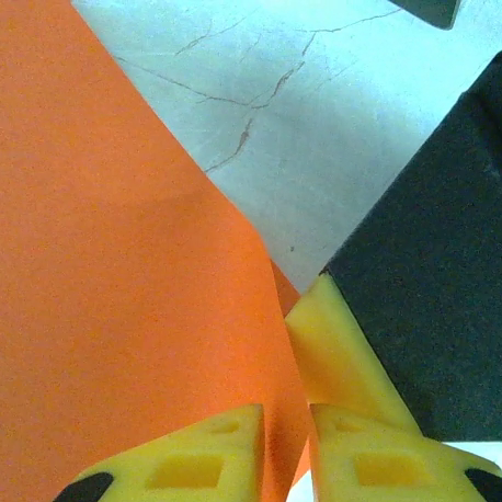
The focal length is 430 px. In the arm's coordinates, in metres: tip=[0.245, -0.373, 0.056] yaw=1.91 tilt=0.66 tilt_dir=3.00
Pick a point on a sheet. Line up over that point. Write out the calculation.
Sheet: at (81, 284)
Spot straight below the gripper: (286, 427)
Error right in the image ~ -0.046 m
Error up in the image ~ 0.033 m
Image right, in the arm's axes = (cos(yaw), sin(yaw)) = (cos(1.91), sin(1.91)) = (-0.333, 0.943)
Image up, in the arm's axes = (-sin(yaw), cos(yaw)) = (-0.943, -0.333)
Move = error right * image right + error up * image up = -0.046 * (-0.333, 0.943) + 0.033 * (-0.943, -0.333) = (-0.016, -0.054) m
Target = tip + move = (0.245, -0.373) + (-0.016, -0.054) = (0.229, -0.427) m
Distance to move = sqrt((-0.016)**2 + (-0.054)**2) = 0.056 m
Already lined up (within 0.02 m)? 0.056 >= 0.02, so no
